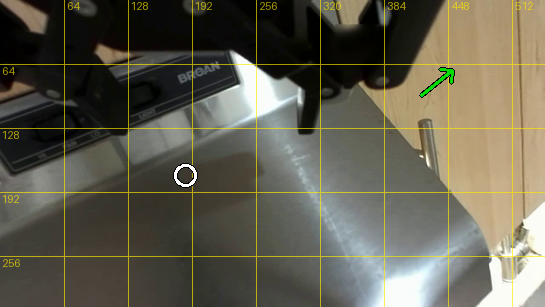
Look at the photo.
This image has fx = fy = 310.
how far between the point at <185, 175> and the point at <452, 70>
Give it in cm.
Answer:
29.3
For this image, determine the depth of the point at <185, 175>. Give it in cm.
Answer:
19.7
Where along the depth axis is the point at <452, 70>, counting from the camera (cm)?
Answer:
32.6
